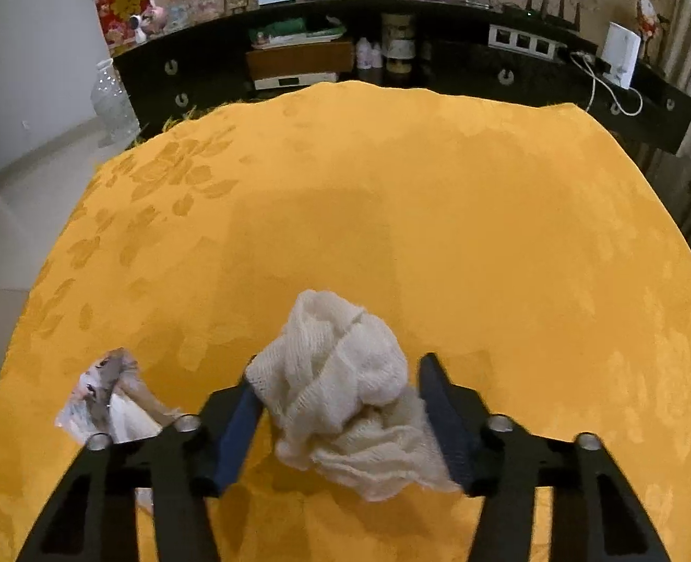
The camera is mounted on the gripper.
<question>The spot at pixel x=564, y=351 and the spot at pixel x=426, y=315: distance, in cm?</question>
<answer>Straight line: 7.1 cm.</answer>
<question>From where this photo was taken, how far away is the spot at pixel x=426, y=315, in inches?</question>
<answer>The spot at pixel x=426, y=315 sits about 5.6 in away.</answer>
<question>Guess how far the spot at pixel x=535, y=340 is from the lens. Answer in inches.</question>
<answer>Approximately 5.1 in.</answer>
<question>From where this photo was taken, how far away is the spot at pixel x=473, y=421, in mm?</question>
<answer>Depth: 77 mm.</answer>
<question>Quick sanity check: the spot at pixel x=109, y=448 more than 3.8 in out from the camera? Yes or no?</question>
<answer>no</answer>
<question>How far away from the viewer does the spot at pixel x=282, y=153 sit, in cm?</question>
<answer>It's roughly 22.3 cm from the lens.</answer>
